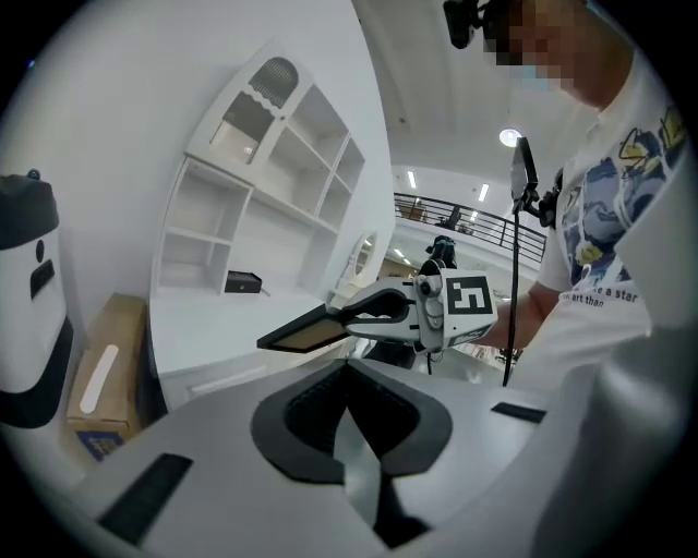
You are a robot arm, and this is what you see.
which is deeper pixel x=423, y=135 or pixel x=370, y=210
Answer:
Pixel x=423, y=135.
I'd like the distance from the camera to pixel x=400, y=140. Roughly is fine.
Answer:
Approximately 3.6 m.
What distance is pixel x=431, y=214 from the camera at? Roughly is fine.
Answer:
Approximately 4.9 m.
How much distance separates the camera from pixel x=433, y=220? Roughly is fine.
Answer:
Approximately 4.9 m.
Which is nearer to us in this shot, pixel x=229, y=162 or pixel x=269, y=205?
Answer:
Pixel x=229, y=162.
